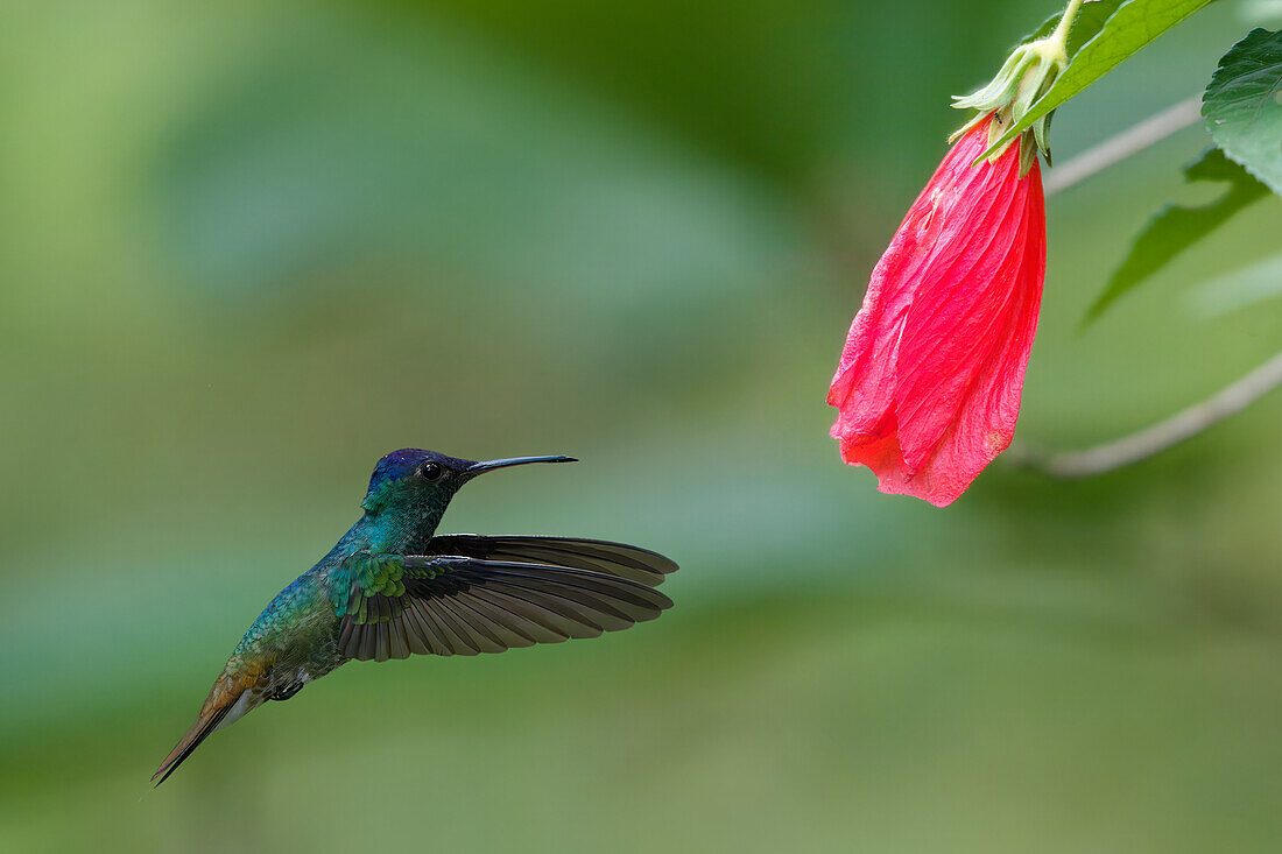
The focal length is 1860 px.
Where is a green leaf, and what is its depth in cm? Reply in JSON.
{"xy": [1181, 225], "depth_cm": 34.7}
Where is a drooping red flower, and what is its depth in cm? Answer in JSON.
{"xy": [948, 330], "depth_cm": 30.3}
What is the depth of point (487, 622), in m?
0.349
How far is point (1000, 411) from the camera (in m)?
0.300
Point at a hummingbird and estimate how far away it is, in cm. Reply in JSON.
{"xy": [424, 594], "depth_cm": 35.9}
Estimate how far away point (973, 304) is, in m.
0.306
